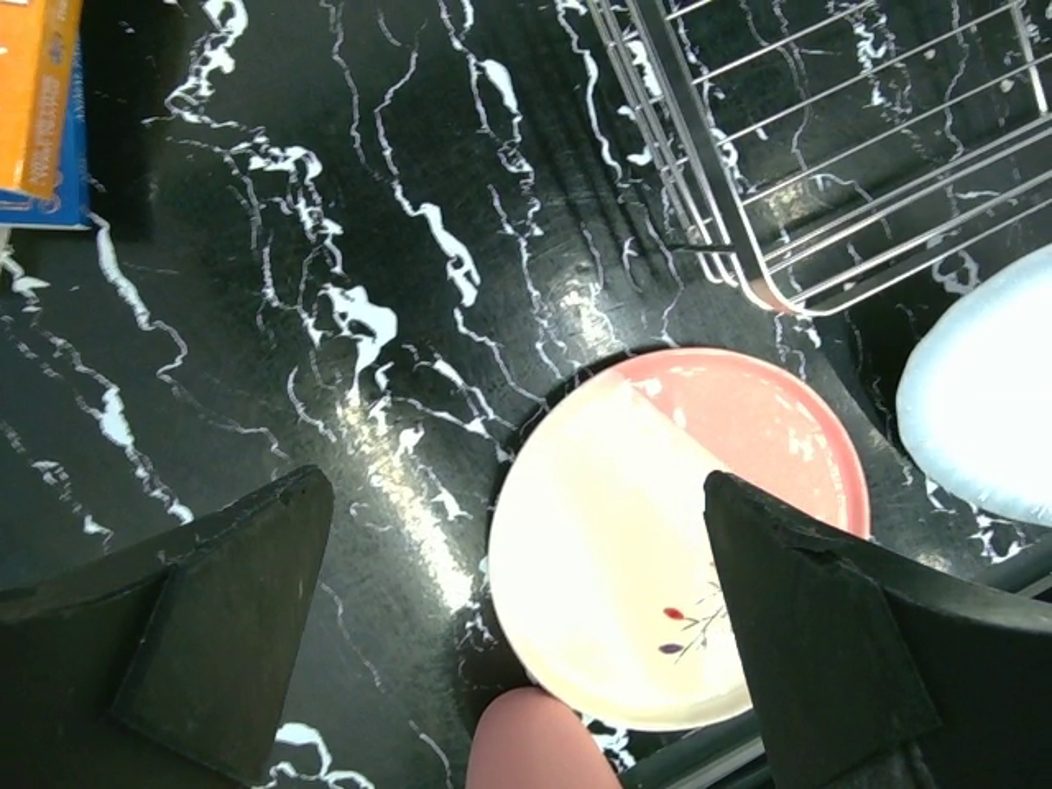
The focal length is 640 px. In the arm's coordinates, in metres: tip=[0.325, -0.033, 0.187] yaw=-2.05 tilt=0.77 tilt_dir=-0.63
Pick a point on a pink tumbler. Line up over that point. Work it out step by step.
Pink tumbler: pixel (535, 743)
Where the gripper would land: (473, 401)
Gap right in the image ≈ 0.024 m
Gap up in the image ≈ -0.144 m
Image right, in the arm's axes = (cos(yaw), sin(yaw)) = (cos(-2.05), sin(-2.05)) = (-0.461, -0.887)
Image up, in the arm's axes = (-sin(yaw), cos(yaw)) = (0.887, -0.461)
Move = gap right × image right + gap up × image up = 0.024 × (-0.461, -0.887) + (-0.144) × (0.887, -0.461) = (-0.139, 0.045) m
New position = tip + move = (0.325, -0.033) + (-0.139, 0.045) = (0.186, 0.012) m
Length of the move = √((-0.139)² + 0.045²) = 0.146 m
Already lined up (within 0.02 m)? 0.146 ≥ 0.02, so no
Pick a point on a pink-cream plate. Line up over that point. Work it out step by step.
Pink-cream plate: pixel (658, 526)
Where the gripper would land: (473, 401)
Gap right in the image ≈ 0.097 m
Gap up in the image ≈ -0.066 m
Image right, in the arm's axes = (cos(yaw), sin(yaw)) = (cos(-2.05), sin(-2.05)) = (-0.461, -0.887)
Image up, in the arm's axes = (-sin(yaw), cos(yaw)) = (0.887, -0.461)
Move = gap right × image right + gap up × image up = 0.097 × (-0.461, -0.887) + (-0.066) × (0.887, -0.461) = (-0.103, -0.056) m
New position = tip + move = (0.325, -0.033) + (-0.103, -0.056) = (0.222, -0.089) m
Length of the move = √((-0.103)² + (-0.056)²) = 0.117 m
Already lined up (within 0.02 m)? 0.117 ≥ 0.02, so no
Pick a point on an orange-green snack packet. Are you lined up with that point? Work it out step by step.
Orange-green snack packet: pixel (36, 99)
Where the gripper would land: (473, 401)
Gap right in the image ≈ -0.164 m
Gap up in the image ≈ 0.116 m
Image right, in the arm's axes = (cos(yaw), sin(yaw)) = (cos(-2.05), sin(-2.05)) = (-0.461, -0.887)
Image up, in the arm's axes = (-sin(yaw), cos(yaw)) = (0.887, -0.461)
Move = gap right × image right + gap up × image up = -0.164 × (-0.461, -0.887) + 0.116 × (0.887, -0.461) = (0.178, 0.092) m
New position = tip + move = (0.325, -0.033) + (0.178, 0.092) = (0.503, 0.059) m
Length of the move = √(0.178² + 0.092²) = 0.200 m
Lined up (within 0.02 m)? 0.200 ≥ 0.02, so no
